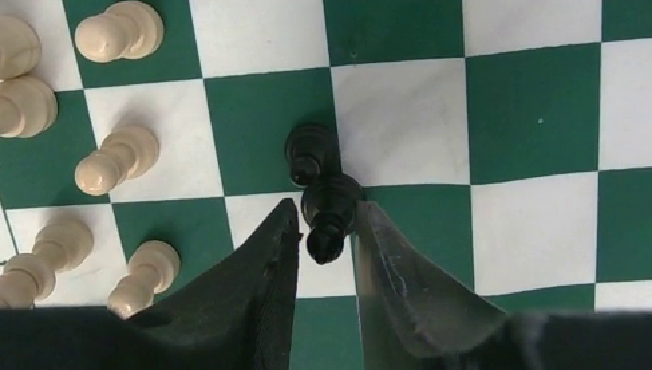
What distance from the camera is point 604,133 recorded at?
160mm

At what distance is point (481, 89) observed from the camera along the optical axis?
159 mm

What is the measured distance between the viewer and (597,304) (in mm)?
182

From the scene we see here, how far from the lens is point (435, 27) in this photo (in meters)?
0.15

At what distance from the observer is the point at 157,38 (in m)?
0.16

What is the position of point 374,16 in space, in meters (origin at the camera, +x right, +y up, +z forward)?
(0.013, 0.046, 0.154)

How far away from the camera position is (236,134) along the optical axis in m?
0.17

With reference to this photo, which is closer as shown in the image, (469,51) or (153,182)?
(469,51)

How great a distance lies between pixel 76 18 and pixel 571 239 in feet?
0.52

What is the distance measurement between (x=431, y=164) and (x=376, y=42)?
39 mm

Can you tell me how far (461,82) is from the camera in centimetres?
15.8

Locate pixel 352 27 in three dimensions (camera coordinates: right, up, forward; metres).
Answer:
(0.007, 0.043, 0.155)

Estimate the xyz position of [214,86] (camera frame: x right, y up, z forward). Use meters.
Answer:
(-0.032, 0.029, 0.166)

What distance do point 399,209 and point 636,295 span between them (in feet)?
0.26

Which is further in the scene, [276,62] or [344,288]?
[344,288]

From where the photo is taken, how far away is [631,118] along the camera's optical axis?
15.8 cm

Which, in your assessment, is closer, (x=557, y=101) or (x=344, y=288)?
(x=557, y=101)

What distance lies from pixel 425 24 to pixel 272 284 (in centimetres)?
9.2

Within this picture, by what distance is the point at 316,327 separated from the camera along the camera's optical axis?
19.5cm

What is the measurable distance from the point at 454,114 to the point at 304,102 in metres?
0.04

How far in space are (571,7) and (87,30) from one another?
0.402 feet
